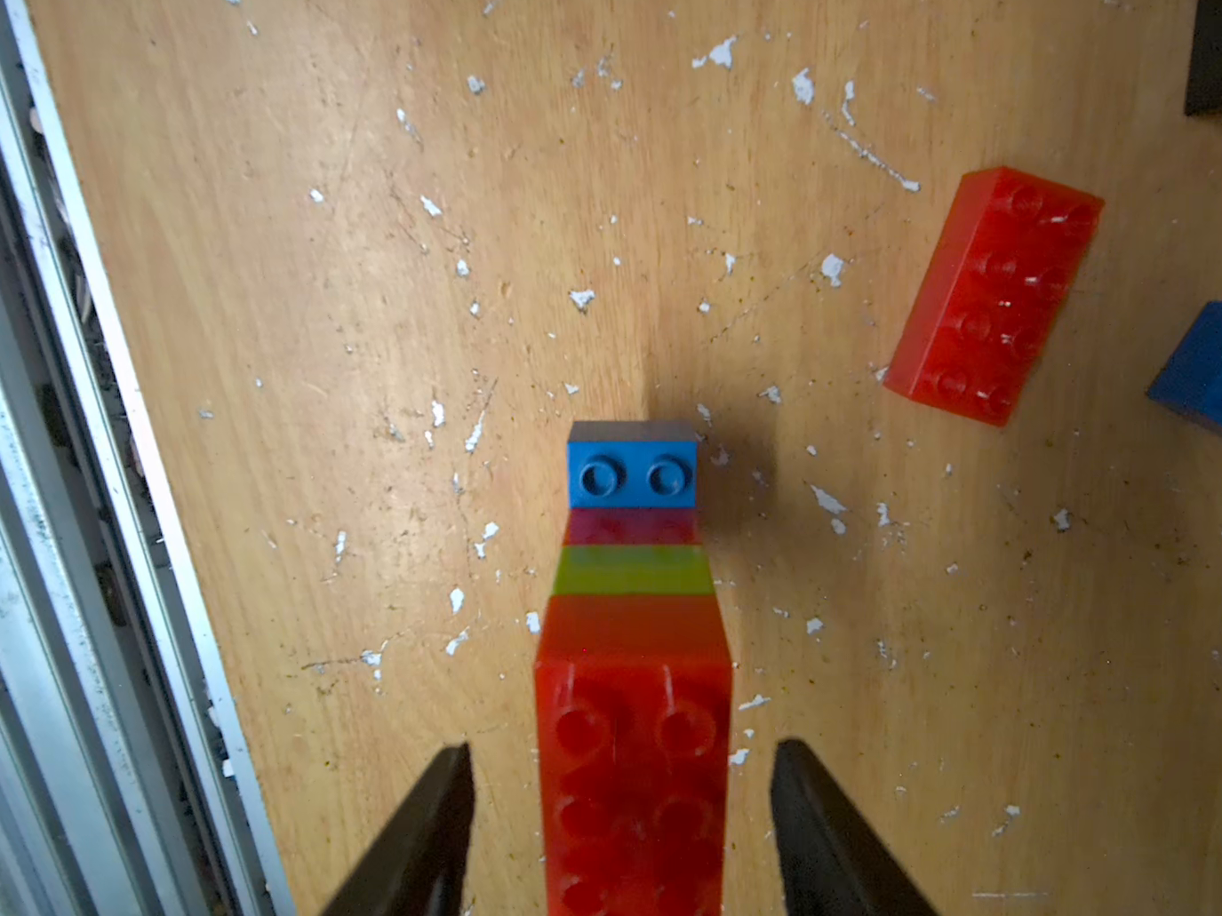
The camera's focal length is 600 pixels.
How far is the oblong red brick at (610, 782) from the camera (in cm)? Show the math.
Physical span ≈ 2.9 cm
Edge pixels: (540, 782), (726, 783)
Apparent span = √((726 − 540)² + (783 − 782)²) = 186 px
Distance = focal length × physical span / apparent span = 600 × 2.9 / 186 = 9.4 cm
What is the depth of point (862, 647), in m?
0.22
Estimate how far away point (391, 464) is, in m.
0.21
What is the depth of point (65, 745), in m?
0.24
